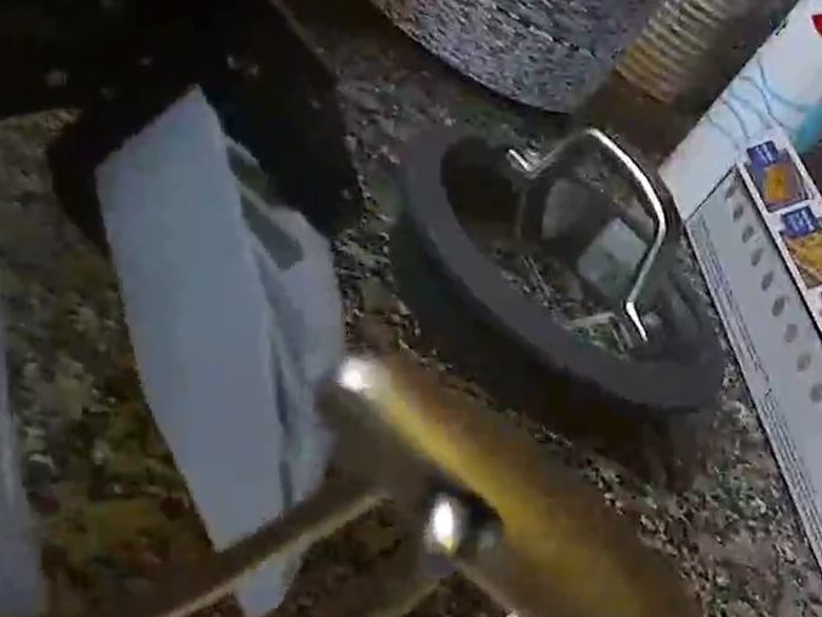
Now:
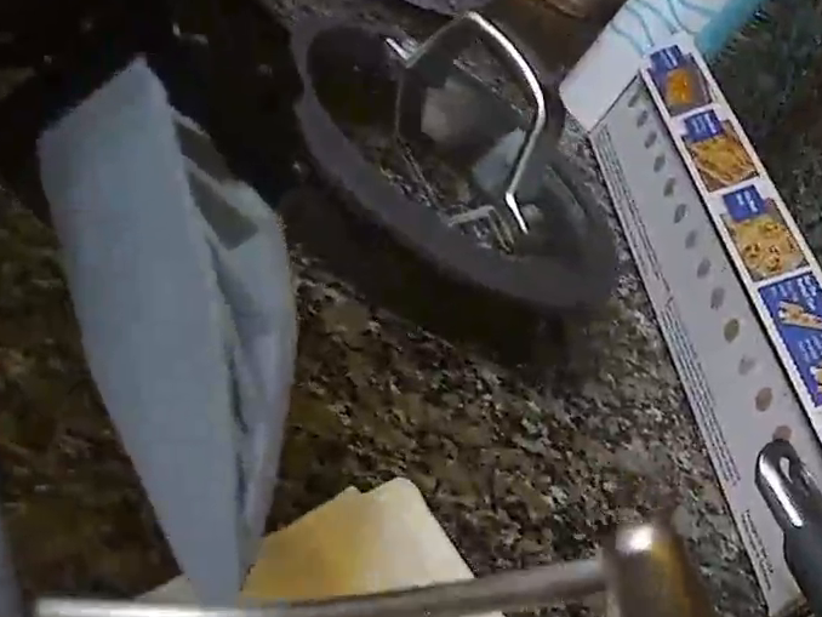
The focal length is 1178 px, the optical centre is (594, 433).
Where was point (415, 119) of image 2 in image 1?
[535, 225]
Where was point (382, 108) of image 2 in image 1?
[502, 213]
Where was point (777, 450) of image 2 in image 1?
out of view
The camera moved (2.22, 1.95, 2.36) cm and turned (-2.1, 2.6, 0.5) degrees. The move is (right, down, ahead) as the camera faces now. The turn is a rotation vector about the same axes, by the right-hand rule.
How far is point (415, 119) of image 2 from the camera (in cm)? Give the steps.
Match in image 1: (535, 225)
Lens distortion: small
Without the rotation = (535, 225) rotated by (2.1, -2.6, -0.5) degrees = (479, 180)
Parallax in x = 479 − 415 = 64 px
Pixels from centre = 479 − 594 = -115 px
Depth = (focal length × move right − pixels from centre × move ahead) ÷ parallax = (1178 × 2.22 − (-115) × 2.36) ÷ 64 = (2615.16 − (-271.4)) ÷ 64 = 2886.56 ÷ 64 = 45.1 cm
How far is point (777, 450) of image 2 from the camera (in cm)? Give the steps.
Match in image 1: out of view, so can't triangulate
Depth by eye ≈ 35.1 cm
